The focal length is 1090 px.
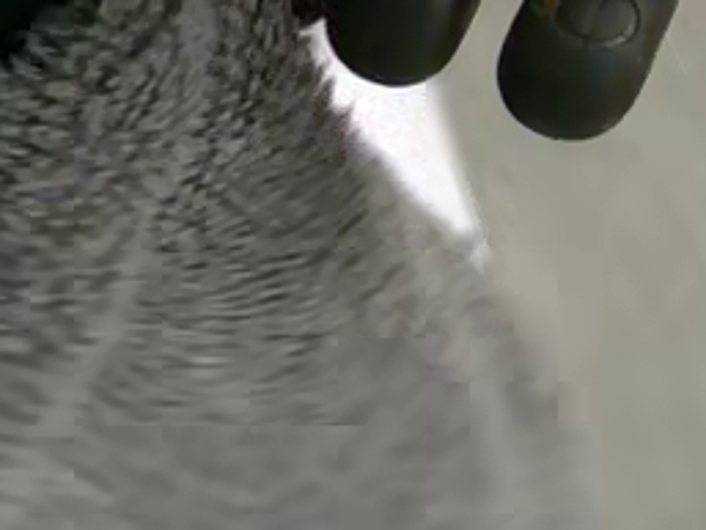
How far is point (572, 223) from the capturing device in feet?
2.385

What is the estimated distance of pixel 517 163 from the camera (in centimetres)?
75.3

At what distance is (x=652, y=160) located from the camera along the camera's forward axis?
0.712 meters

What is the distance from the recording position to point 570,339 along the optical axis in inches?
27.99

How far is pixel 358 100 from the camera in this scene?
640mm

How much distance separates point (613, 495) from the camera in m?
0.680

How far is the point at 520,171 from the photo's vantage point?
0.750 m

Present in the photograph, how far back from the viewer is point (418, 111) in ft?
2.486

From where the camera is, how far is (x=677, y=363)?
26.78 inches
